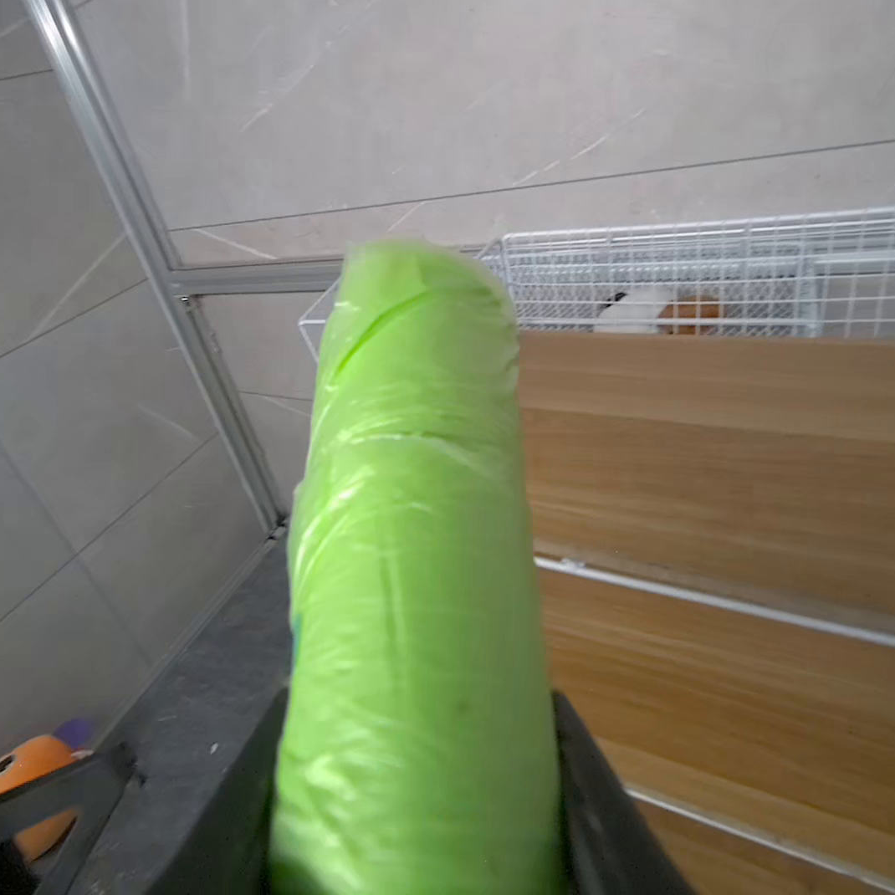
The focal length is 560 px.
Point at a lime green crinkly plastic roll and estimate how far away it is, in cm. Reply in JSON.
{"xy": [417, 771], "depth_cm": 6.2}
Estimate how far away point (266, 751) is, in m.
0.072
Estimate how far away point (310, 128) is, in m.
0.598
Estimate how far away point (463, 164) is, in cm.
53.9
